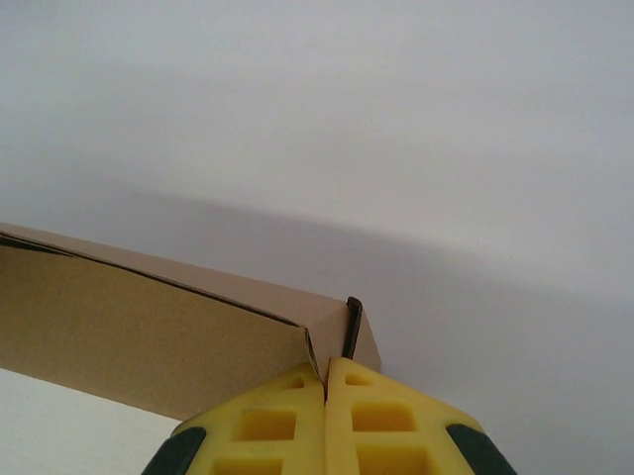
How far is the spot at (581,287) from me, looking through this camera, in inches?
Estimated at 7.9 inches.
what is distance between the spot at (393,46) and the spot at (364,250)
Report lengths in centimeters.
Close to 20.0 centimeters.
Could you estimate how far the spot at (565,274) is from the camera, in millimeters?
About 206 millimeters from the camera.
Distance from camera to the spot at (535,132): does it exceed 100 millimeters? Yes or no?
yes
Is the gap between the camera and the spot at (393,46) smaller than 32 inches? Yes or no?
yes
